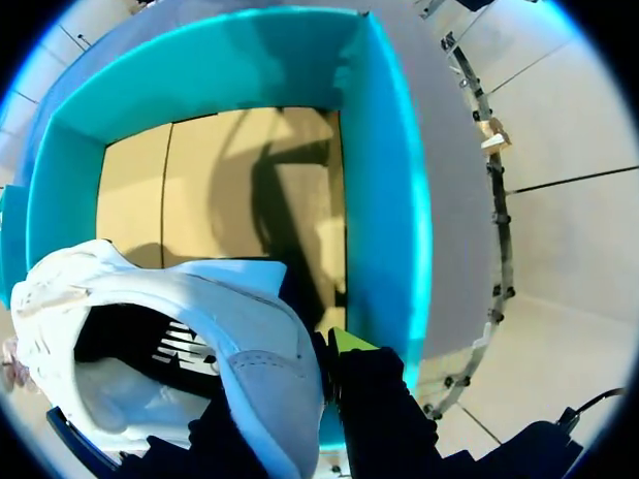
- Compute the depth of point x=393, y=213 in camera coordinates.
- Approx. 11.4 cm.
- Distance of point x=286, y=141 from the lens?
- Approx. 22.1 cm.
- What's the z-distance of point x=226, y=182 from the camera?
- Approx. 21.5 cm.
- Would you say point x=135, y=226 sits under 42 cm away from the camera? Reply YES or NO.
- YES.
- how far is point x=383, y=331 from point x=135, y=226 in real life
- Approx. 29.0 cm.
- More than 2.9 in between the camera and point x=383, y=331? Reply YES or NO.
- YES.
